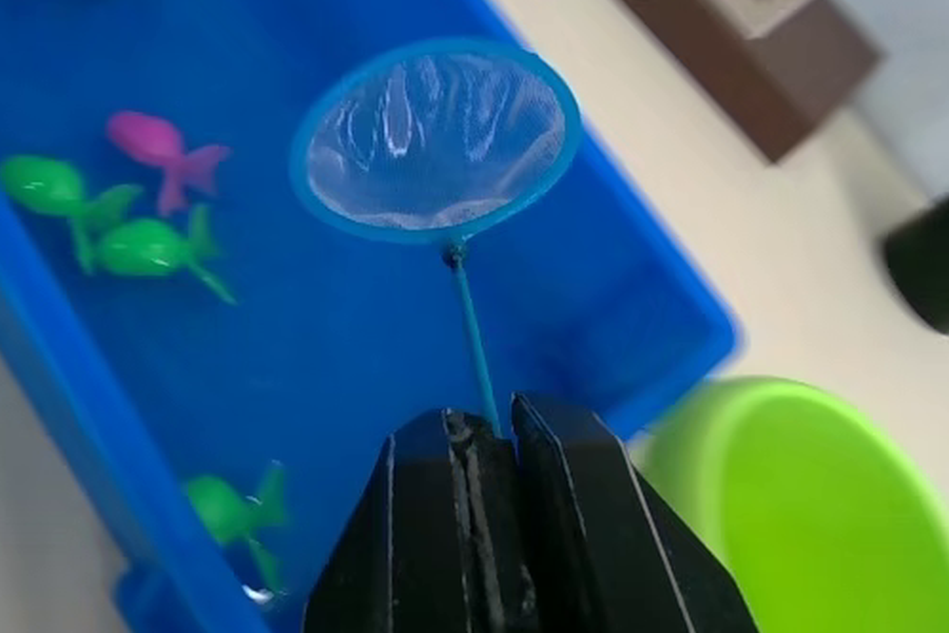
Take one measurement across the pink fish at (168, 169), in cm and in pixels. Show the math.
True span ~ 3.1 cm
Edge pixels: (120, 149), (216, 190)
Span in the image = sqrt((216 - 120)**2 + (190 - 149)**2) = 104 px
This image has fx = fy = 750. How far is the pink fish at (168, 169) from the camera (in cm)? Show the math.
Distance from the camera = focal length * true span / span in the image = 750 * 3.1 / 104 = 22.4 cm
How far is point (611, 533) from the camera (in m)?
0.063
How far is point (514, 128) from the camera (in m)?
0.185
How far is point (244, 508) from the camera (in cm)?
20.9
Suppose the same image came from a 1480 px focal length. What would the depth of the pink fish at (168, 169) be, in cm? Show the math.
Distance from the camera = focal length * true span / span in the image = 1480 * 3.1 / 104 = 44.1 cm
